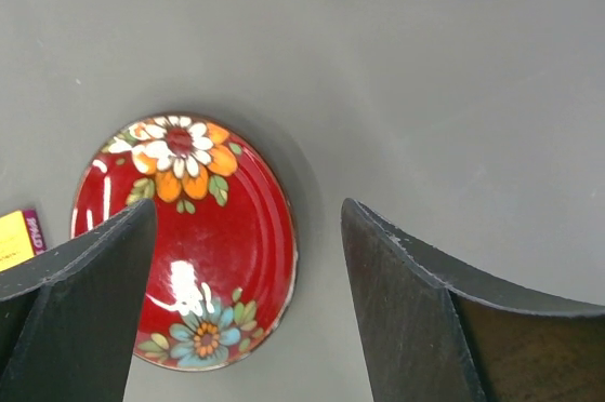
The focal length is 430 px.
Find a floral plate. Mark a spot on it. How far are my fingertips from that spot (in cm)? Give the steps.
Where the fingertips would meet: at (248, 207), depth ≈ 14.9 cm
Floral plate: at (206, 232), depth ≈ 26.1 cm
Ahead = object depth - fingertip depth = 26.1 - 14.9 = 11.2 cm
Right of the fingertips ≈ -2.8 cm
Down from the fingertips ≈ 3.1 cm
Total distance = √(ahead² + right² + down²) = √(11.2² + (-2.8)² + 3.1²) = 12.0 cm
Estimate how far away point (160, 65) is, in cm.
28.6
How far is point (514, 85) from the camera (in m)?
0.218
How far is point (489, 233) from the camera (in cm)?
22.1
